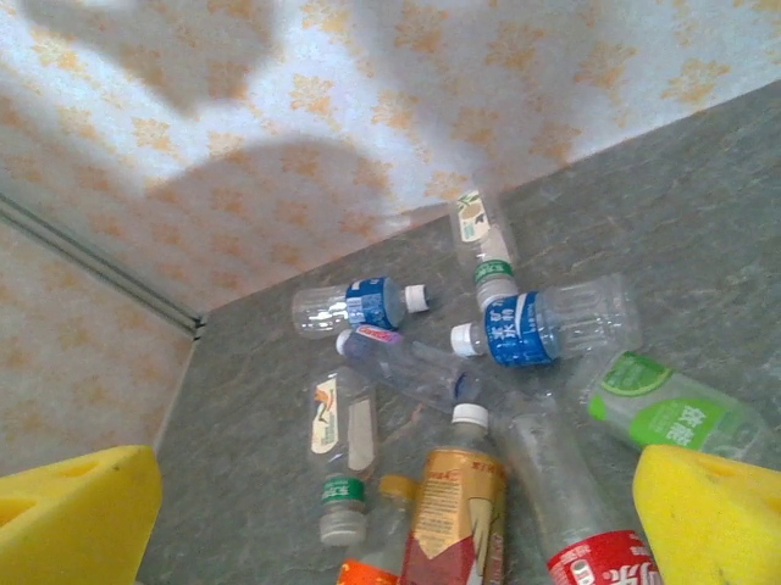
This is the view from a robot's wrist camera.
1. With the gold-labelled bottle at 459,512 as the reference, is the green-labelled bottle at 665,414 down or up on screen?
Up
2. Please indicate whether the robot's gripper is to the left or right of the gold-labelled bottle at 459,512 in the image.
Left
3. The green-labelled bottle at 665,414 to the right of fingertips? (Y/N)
Y
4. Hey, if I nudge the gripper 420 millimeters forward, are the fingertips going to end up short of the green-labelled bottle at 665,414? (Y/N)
N
